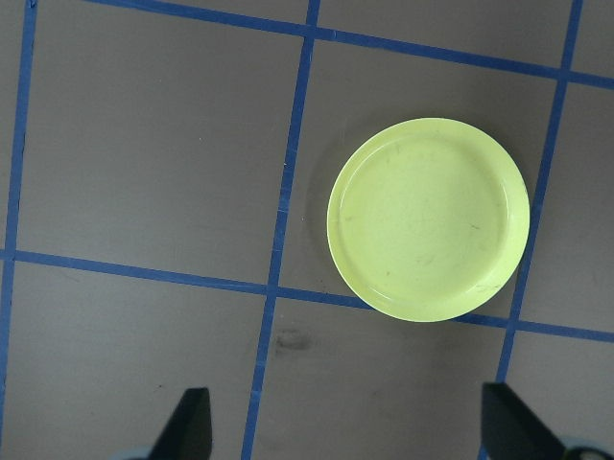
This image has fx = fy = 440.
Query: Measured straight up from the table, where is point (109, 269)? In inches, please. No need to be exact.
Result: Approximately 0 in
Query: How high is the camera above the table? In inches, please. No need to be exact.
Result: Approximately 16 in
